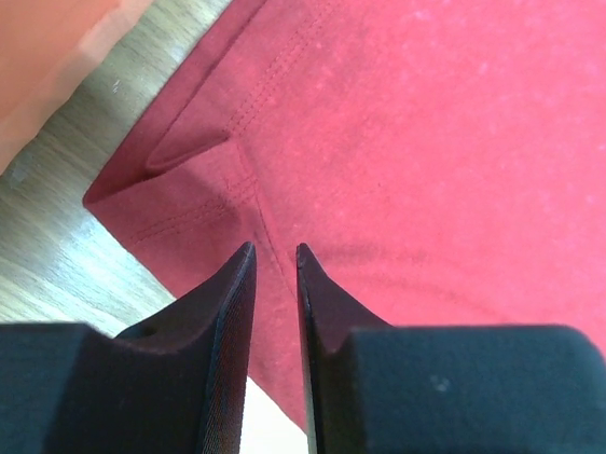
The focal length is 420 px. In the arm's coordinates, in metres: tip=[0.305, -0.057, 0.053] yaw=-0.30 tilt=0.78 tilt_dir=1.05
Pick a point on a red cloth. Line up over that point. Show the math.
Red cloth: pixel (429, 99)
Where the gripper would land: (260, 235)
Offset right in the image ~ 0.080 m
Offset up in the image ~ 0.059 m
Image right, in the arm's axes = (cos(yaw), sin(yaw)) = (cos(-0.30), sin(-0.30)) = (0.955, -0.296)
Image up, in the arm's axes = (-sin(yaw), cos(yaw)) = (0.296, 0.955)
Move = offset right * image right + offset up * image up = 0.080 * (0.955, -0.296) + 0.059 * (0.296, 0.955) = (0.094, 0.033) m
New position = tip + move = (0.305, -0.057) + (0.094, 0.033) = (0.399, -0.024) m
Distance to move = sqrt(0.094**2 + 0.033**2) = 0.100 m
Already lined up (within 0.02 m)? 0.100 >= 0.02, so no
